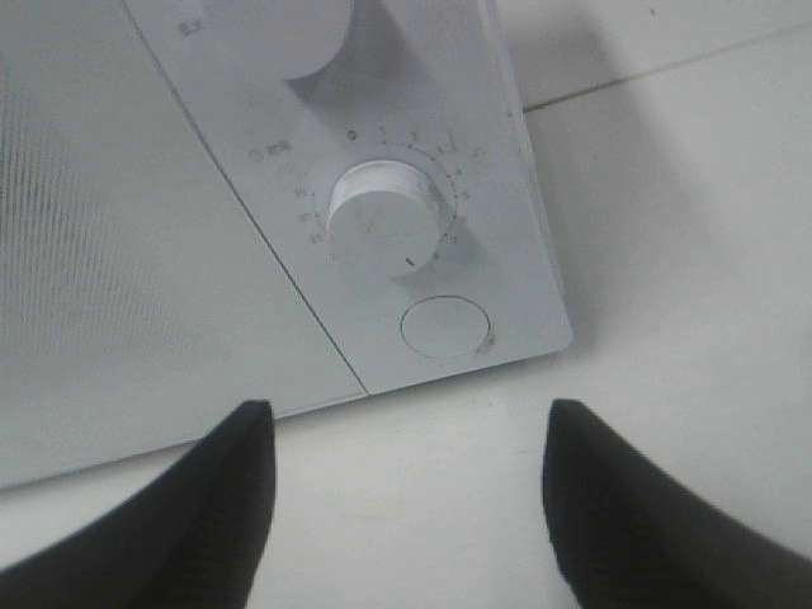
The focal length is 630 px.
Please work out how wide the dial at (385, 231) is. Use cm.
3.6
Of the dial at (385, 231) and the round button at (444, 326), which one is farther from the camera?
round button
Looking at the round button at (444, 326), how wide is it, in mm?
36
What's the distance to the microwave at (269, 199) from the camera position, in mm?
221
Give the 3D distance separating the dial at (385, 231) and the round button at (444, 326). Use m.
0.065
